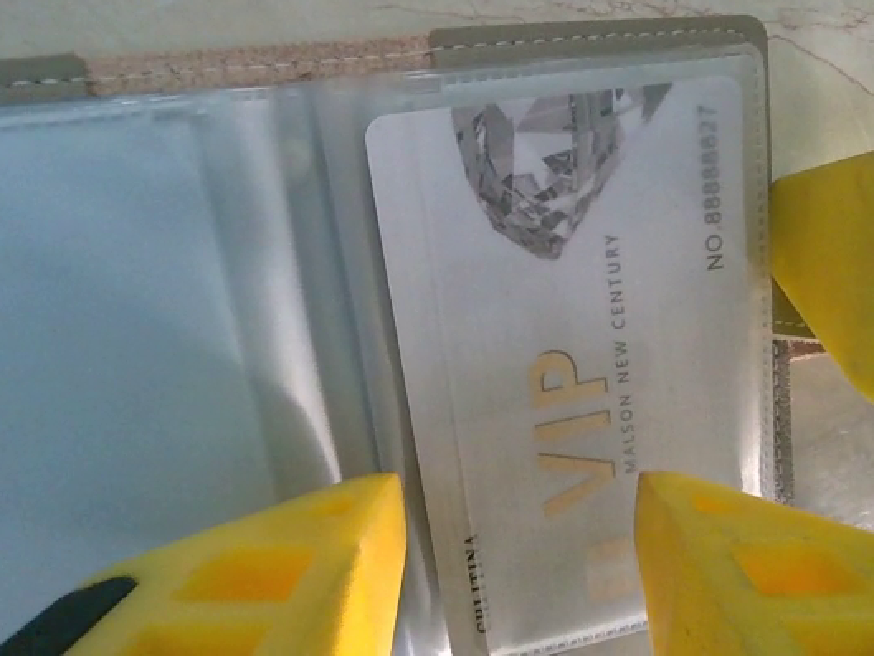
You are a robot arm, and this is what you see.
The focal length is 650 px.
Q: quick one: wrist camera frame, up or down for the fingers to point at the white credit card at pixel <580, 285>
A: up
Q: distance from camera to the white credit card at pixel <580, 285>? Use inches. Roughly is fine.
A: 4
